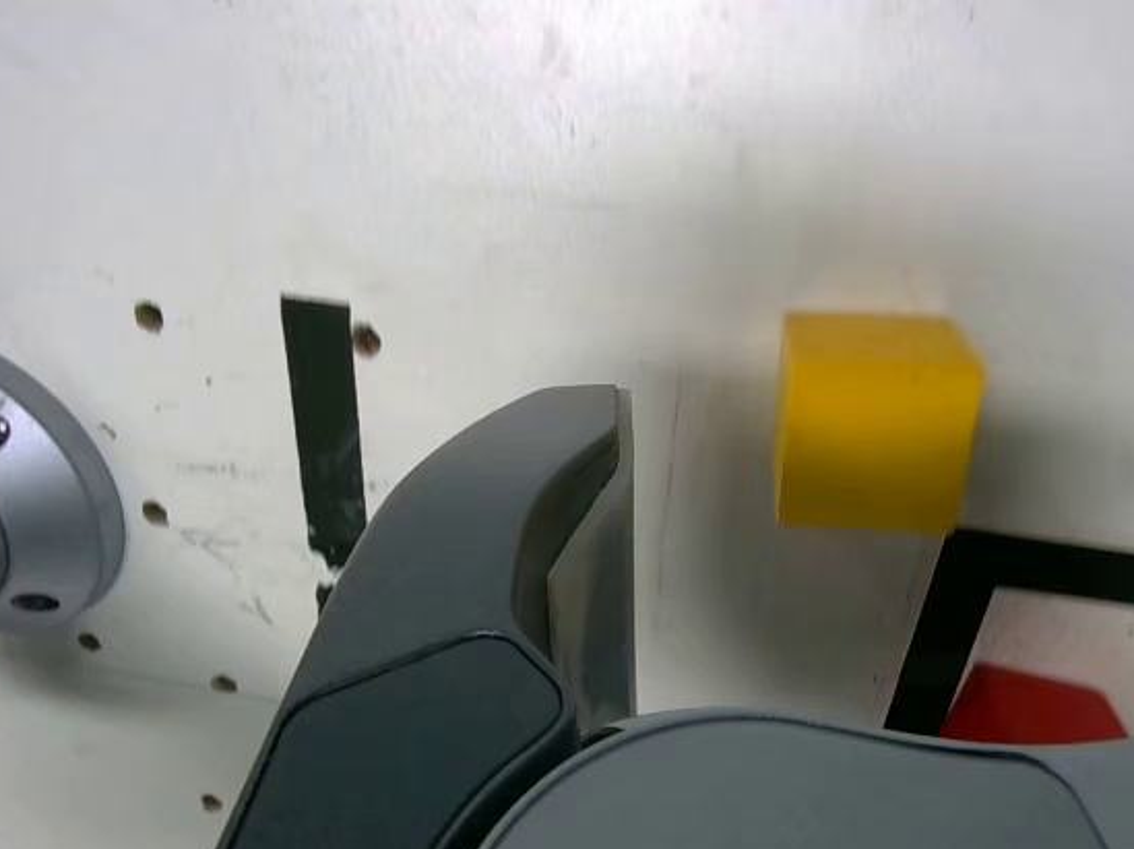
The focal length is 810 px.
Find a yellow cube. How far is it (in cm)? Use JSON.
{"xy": [883, 391], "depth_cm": 17.2}
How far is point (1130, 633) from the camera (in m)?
0.231
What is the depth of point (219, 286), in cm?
22.4
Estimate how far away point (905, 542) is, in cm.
22.8
